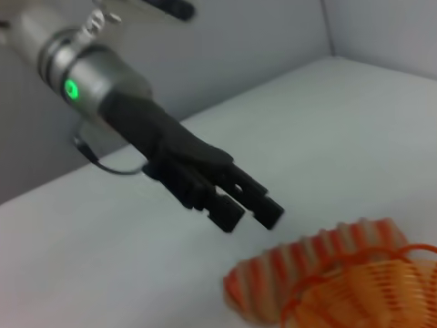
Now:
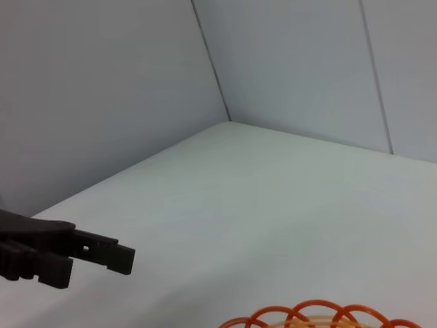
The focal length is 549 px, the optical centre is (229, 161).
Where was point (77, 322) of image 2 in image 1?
[184, 241]
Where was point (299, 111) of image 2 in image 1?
[411, 48]
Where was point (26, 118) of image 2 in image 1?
[137, 46]
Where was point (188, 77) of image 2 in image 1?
[294, 8]
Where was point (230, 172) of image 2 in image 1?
[333, 109]
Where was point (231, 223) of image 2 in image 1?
[332, 161]
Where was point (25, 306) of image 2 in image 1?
[137, 222]
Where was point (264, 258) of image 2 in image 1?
[365, 198]
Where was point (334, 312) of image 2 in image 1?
out of view
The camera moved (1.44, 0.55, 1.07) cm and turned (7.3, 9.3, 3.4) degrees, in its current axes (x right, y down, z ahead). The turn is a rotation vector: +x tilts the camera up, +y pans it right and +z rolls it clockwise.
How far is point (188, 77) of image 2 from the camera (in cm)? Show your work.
Match in image 1: (294, 8)
Lens distortion: small
Corrected for the turn = (294, 8) rotated by (-7.3, -9.3, -3.4) degrees = (197, 81)
Disparity in x = 197 - 188 = 9 px, too small to triangulate
Estimated depth ≈ 90.1 cm
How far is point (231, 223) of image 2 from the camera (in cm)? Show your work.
Match in image 1: (332, 161)
Lens distortion: small
Corrected for the turn = (332, 161) rotated by (-7.3, -9.3, -3.4) degrees = (244, 227)
Disparity in x = 244 - 231 = 13 px
Pixels from centre = 244 - 229 = 15 px
Depth = (focal length * move right - pixels from centre * move ahead) / disparity = (549 * 1.44 - 15 * 1.07) / 13 = (790.56 - 16.05) / 13 = 774.51 / 13 = 59.6 cm
